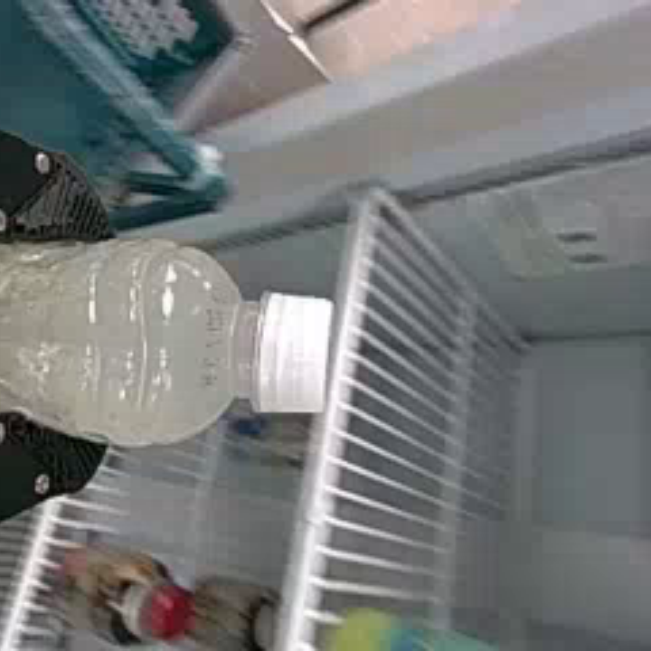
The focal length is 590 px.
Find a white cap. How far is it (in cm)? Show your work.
Position in the image: (291, 370)
Opposite edges: (288, 410), (297, 297)
Span in the image = sqrt((297 - 288)**2 + (410 - 297)**2) = 113 px
True span ~ 2.9 cm
Depth = focal length * true span / span in the image = 590 * 2.9 / 113 = 15.1 cm
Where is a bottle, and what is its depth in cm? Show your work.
Position in the image: (104, 337)
Opposite edges: (71, 245), (71, 435)
Span in the image = 435 - 245 = 190 px
True span ~ 4.4 cm
Depth = focal length * true span / span in the image = 590 * 4.4 / 190 = 13.7 cm
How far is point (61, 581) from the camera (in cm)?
47.5
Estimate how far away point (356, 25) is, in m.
1.247
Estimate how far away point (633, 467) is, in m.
0.550
